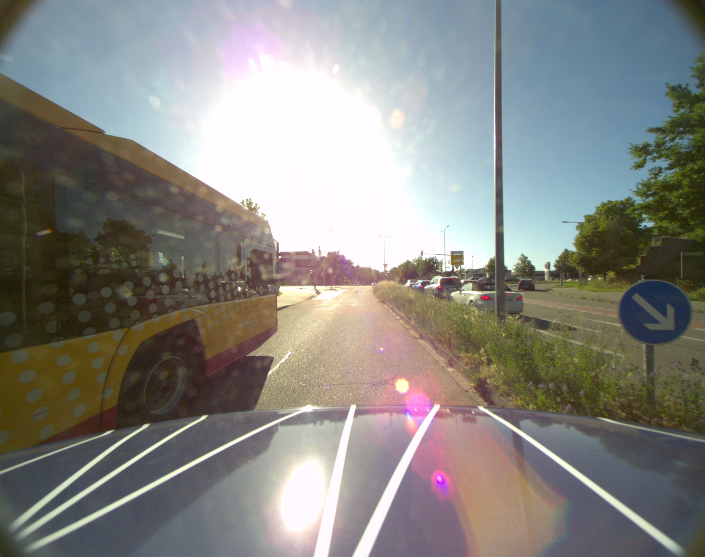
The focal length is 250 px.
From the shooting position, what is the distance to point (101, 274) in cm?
792

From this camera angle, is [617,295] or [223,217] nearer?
[223,217]

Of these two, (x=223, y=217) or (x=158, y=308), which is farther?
(x=223, y=217)

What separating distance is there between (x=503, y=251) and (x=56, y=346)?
5.22 metres

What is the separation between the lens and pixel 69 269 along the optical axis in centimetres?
720

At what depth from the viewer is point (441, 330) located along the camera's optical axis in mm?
4934

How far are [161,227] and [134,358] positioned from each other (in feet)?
4.27

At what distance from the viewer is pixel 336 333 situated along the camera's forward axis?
7874mm

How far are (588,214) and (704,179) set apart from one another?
35036 mm

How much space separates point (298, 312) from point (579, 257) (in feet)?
100

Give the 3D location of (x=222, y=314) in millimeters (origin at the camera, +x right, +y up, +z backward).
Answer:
(-1987, -506, -3759)

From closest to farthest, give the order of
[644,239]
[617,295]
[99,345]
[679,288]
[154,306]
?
[99,345] → [154,306] → [679,288] → [617,295] → [644,239]

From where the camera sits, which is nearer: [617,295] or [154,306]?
[154,306]

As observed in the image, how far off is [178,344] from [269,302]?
276 cm

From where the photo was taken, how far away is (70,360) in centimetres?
182

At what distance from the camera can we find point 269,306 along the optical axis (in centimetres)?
552

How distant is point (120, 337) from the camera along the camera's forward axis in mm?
2218

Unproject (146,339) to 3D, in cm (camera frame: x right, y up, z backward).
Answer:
(-207, -58, -247)

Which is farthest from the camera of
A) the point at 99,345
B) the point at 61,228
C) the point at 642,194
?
the point at 642,194

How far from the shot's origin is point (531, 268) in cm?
7134

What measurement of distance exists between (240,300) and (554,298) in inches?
921

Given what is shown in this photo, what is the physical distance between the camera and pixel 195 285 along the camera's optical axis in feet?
12.7

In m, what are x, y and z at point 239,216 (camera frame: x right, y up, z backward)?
(-2.10, 1.19, -4.54)
